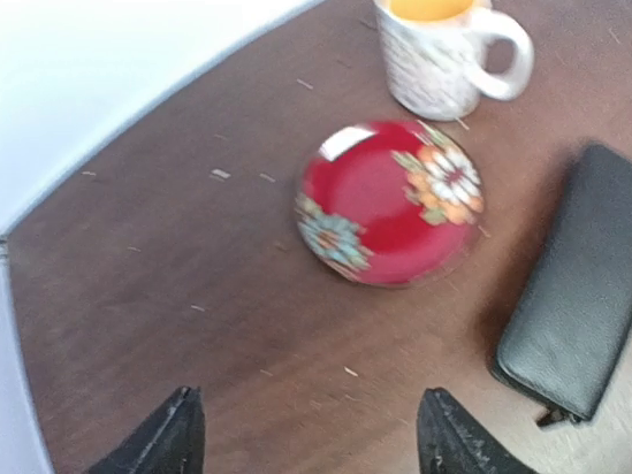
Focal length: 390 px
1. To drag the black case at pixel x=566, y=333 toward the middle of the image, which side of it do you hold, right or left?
left
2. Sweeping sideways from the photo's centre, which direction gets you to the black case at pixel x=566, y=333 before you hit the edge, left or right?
right
